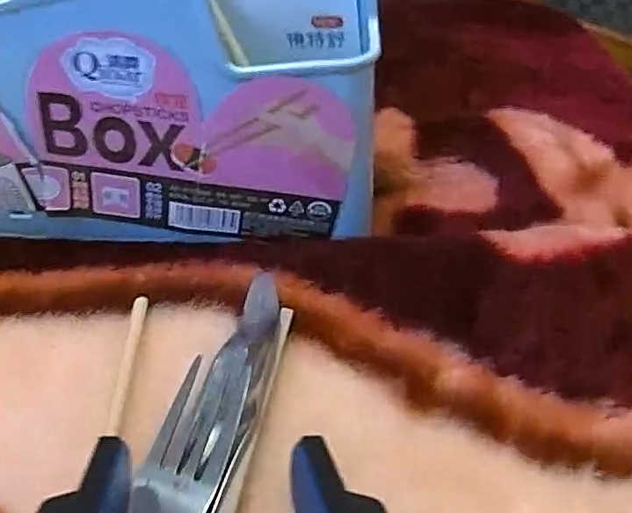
**Question:** Does the spot at (568,20) appear deeper in the image than the chopstick at pixel (129,364)?
**Answer:** yes

**Question:** Does the spot at (16,444) appear deeper in the image than the spot at (145,169)?
**Answer:** no

**Question:** Does the spot at (557,146) appear deeper in the image than the spot at (301,292)?
**Answer:** yes

**Question:** Where along the depth axis is the spot at (81,175), counting from the camera? In centimetres, please. Digits only.
**Answer:** 18

**Question:** Calculate the distance from the chopstick at pixel (129,364) to the spot at (16,444). In centimetres, please. Digits only.
**Answer:** 4

**Question:** i need the depth for the spot at (12,320)
In centimetres, please. Digits only.
**Answer:** 17

**Question:** How much distance lies between the spot at (81,175) and the spot at (557,146), point to point? In centimetres, please. Digits only.
**Answer:** 21

